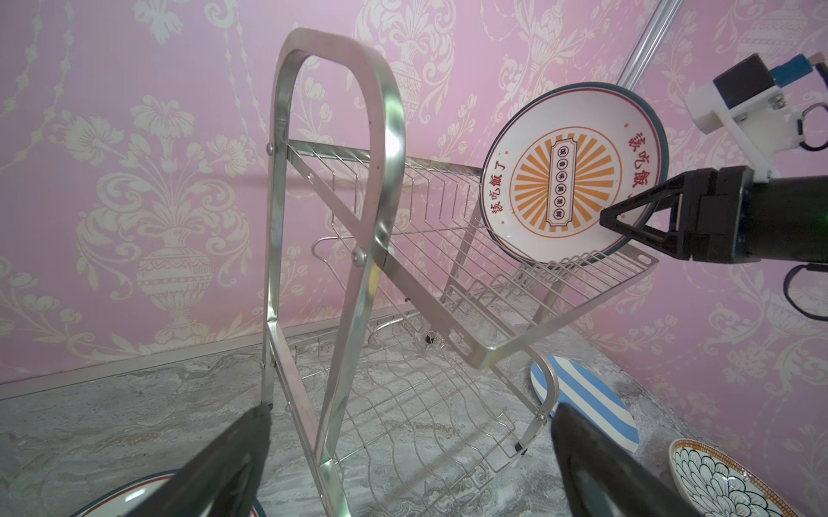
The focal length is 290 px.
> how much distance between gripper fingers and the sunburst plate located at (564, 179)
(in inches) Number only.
13.5
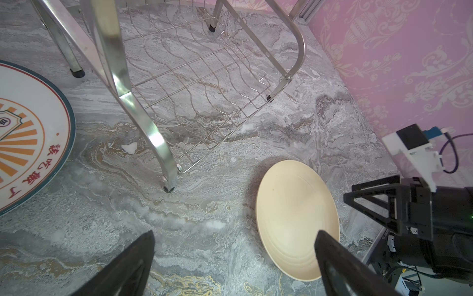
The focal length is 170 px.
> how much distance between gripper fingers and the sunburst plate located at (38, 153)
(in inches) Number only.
11.0
